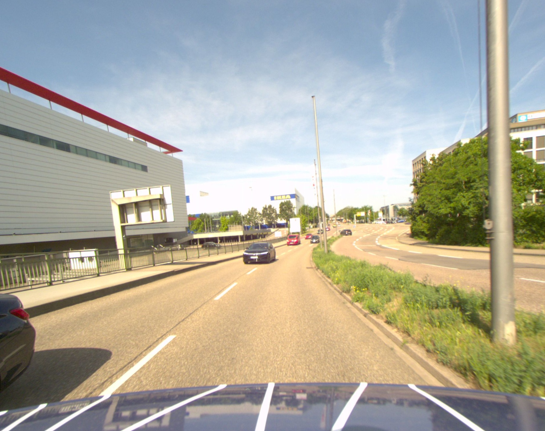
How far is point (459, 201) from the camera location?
1108 inches

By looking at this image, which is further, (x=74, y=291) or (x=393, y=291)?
(x=74, y=291)

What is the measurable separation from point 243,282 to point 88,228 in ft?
177

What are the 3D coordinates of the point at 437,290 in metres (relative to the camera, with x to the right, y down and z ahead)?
(4.41, 2.03, 7.13)

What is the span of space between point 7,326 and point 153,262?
50.9 ft

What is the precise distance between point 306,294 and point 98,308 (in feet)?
19.7

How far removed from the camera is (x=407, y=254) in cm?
2233

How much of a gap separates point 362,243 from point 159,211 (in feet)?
121

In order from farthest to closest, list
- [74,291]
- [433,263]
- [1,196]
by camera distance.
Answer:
[1,196]
[433,263]
[74,291]

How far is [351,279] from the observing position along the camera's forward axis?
24.8 ft

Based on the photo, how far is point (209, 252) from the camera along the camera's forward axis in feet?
87.9

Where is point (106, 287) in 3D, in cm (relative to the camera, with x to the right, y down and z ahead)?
(-576, 252, 926)

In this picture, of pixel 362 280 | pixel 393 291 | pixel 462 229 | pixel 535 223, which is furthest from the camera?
pixel 462 229

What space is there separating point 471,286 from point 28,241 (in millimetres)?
49784

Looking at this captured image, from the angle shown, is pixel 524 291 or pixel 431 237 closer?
pixel 524 291

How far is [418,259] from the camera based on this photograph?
1732 centimetres

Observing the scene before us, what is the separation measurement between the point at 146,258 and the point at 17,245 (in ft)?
131

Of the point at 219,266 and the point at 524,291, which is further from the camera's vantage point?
the point at 219,266

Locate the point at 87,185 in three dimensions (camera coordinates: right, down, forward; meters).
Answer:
(-36.04, -5.50, 54.11)

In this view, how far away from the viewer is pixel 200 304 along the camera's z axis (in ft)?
24.0

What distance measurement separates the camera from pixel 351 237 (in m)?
61.0

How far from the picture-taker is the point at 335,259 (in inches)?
608

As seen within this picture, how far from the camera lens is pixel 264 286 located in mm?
10092
